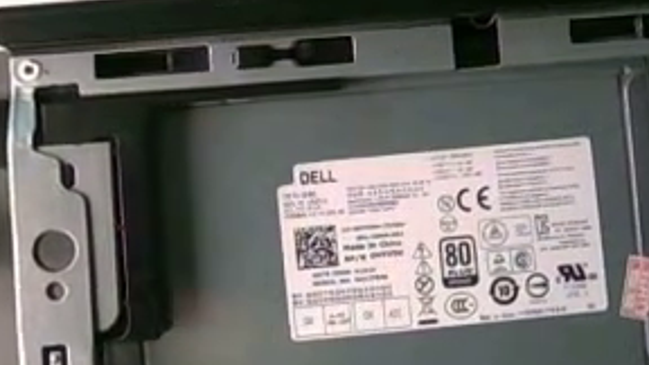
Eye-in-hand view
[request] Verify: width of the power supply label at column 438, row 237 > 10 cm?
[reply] No
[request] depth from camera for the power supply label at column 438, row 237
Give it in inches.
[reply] 8.5
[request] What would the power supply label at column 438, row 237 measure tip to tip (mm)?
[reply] 77
